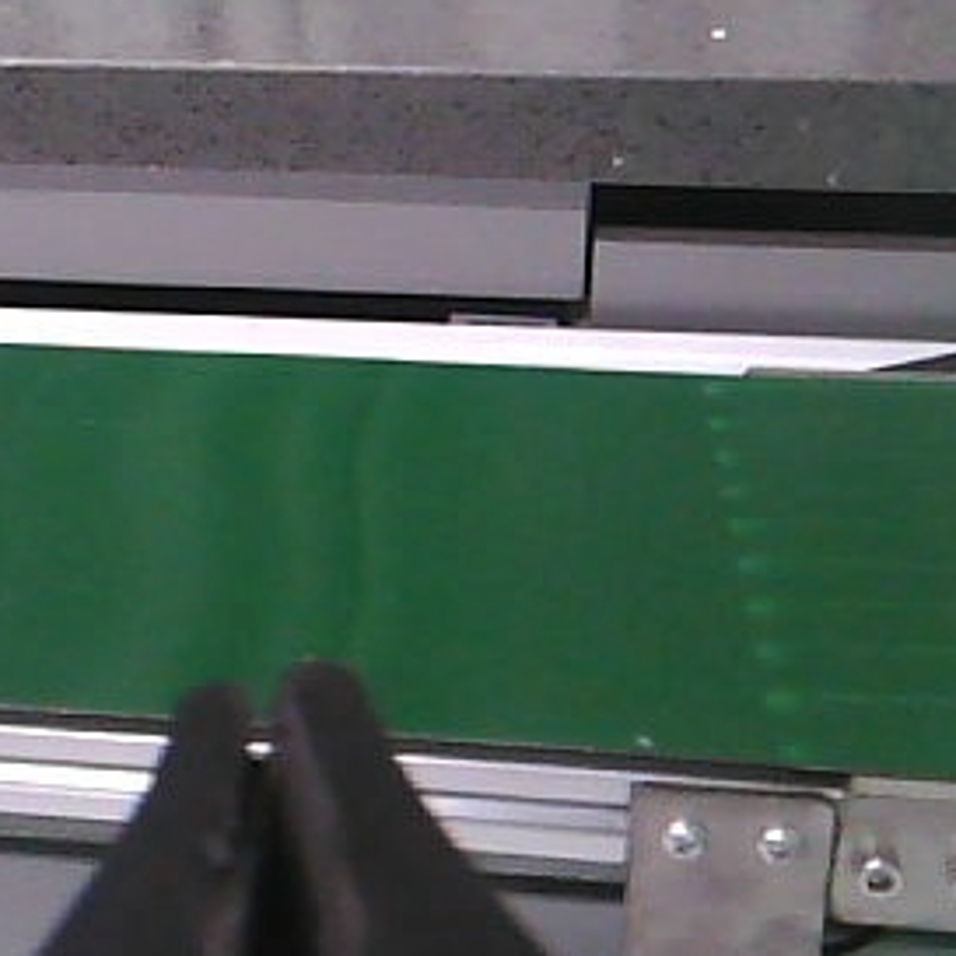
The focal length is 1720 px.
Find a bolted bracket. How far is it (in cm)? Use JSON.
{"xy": [726, 859], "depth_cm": 29.7}
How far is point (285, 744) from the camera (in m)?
0.101
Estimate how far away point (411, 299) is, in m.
0.633
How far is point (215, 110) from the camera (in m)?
0.595
